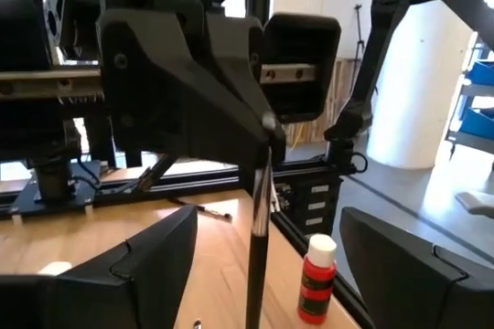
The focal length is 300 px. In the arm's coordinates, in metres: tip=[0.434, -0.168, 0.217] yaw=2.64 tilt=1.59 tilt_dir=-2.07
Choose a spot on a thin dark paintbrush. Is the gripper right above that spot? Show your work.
Thin dark paintbrush: at (257, 247)
Where the gripper would land: (268, 219)
Error right in the picture ≈ -0.005 m
Error up in the picture ≈ -0.012 m
Picture right, in the arm's axes = (cos(yaw), sin(yaw)) = (cos(2.64), sin(2.64)) = (-0.877, 0.481)
Picture up, in the arm's axes = (-sin(yaw), cos(yaw)) = (-0.481, -0.877)
Move = error right * picture right + error up * picture up = -0.005 * (-0.877, 0.481) + (-0.012) * (-0.481, -0.877) = (0.010, 0.008) m
Goal = tip + move = (0.434, -0.168) + (0.010, 0.008) = (0.444, -0.160) m
Length of the move = sqrt(0.010^2 + 0.008^2) = 0.013 m
Lined up (within 0.02 m)? 0.013 < 0.02, so yes
